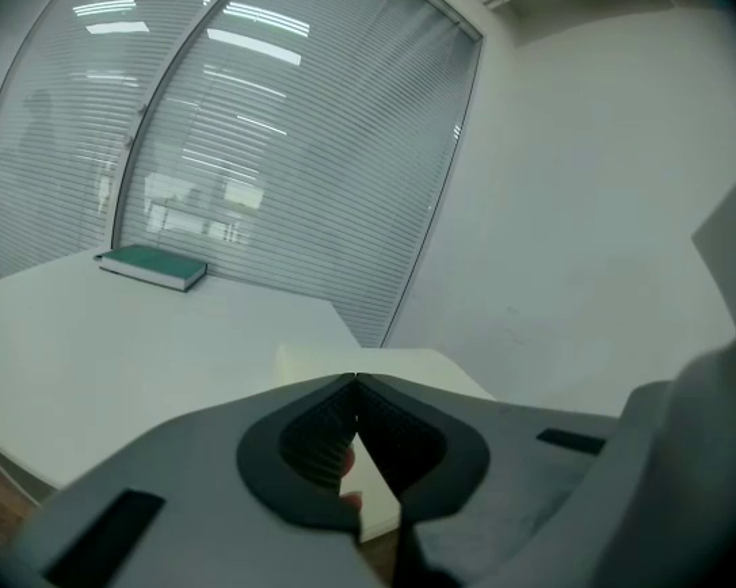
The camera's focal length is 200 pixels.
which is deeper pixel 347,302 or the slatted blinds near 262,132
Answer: pixel 347,302
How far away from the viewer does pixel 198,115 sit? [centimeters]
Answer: 34.9
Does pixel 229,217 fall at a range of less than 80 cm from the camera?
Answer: yes
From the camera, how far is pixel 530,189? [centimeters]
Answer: 62.4
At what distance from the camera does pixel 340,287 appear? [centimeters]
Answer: 73.7
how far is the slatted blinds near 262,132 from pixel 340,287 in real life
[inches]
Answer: 22.6
